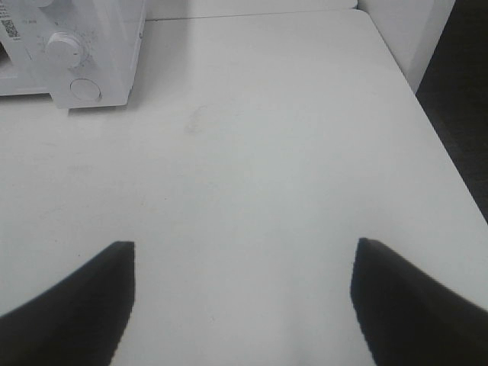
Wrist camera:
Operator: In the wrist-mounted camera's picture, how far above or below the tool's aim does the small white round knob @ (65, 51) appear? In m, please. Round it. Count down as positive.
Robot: -0.04
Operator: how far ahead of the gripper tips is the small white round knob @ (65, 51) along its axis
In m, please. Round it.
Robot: 0.35
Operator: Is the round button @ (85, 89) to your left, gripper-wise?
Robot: Yes
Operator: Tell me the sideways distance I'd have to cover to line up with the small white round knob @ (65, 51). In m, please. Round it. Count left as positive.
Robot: +0.19
